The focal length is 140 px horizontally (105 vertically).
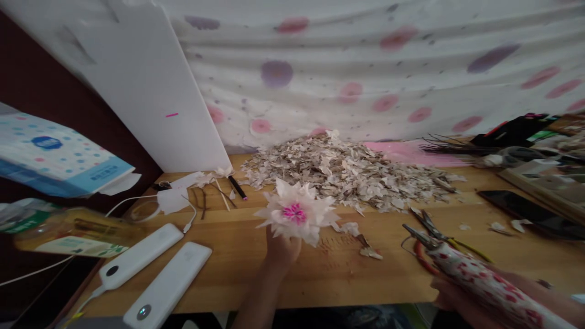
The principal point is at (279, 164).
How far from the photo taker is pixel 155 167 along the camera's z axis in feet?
1.856

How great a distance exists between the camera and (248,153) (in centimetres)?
67.5

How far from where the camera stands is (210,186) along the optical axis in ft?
1.657

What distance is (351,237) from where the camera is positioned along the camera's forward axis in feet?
1.075

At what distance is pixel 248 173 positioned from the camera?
0.551 m

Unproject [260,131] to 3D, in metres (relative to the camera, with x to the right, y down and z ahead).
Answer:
(-0.077, -0.177, 0.582)

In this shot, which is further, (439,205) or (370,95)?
(370,95)

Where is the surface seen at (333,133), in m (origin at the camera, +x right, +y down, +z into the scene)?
(0.216, -0.167, 0.575)

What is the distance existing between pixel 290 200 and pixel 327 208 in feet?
0.153

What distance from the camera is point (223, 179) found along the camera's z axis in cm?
52.5

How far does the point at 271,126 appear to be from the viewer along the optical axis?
0.565m

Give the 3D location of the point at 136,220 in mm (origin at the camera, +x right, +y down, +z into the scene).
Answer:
(-419, 216, 424)

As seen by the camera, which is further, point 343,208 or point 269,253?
point 343,208

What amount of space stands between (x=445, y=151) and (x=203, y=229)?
34.39 inches

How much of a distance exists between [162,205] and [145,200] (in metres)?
0.094

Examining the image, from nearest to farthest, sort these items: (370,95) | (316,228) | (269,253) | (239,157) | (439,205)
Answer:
1. (316,228)
2. (269,253)
3. (439,205)
4. (370,95)
5. (239,157)

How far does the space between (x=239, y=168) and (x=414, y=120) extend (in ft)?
2.463

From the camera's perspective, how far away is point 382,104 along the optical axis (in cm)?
51.3

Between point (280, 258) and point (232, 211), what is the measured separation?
0.764ft

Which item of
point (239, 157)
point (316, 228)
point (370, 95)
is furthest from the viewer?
point (239, 157)

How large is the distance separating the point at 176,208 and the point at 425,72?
929mm

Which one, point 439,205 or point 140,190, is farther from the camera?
point 140,190

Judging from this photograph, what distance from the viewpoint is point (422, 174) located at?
45.2 cm
